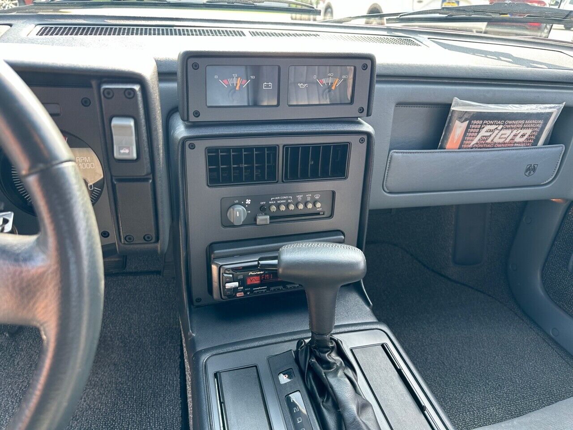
**Question:** width of the center dashboard panel at [267, 161]? Roughly is fine. Write numbers in words.
**Answer:** thirty centimetres

**Question:** If you measured the hvac control panel at [276, 208] with a tape, what would you get along its longest side? Roughly is fine. Write numbers in words.
**Answer:** sixteen centimetres

**Question:** which is bigger between the console storage tray at [471, 168] and the gauge panel at [274, 86]
**Answer:** the console storage tray

**Question:** At what distance from the camera does the owners manual booklet at [498, 125] appear? Roughly is fine. Write numbers in words.
**Answer:** one hundred six centimetres

**Question:** What's the depth to the hvac control panel at [276, 208]? Roughly is fine. Write numbers in words.
**Answer:** ninety-two centimetres

**Question:** The owners manual booklet at [498, 125] is how far from the center dashboard panel at [267, 161]? Roughly is fine. Write numbers in words.
**Answer:** forty-two centimetres

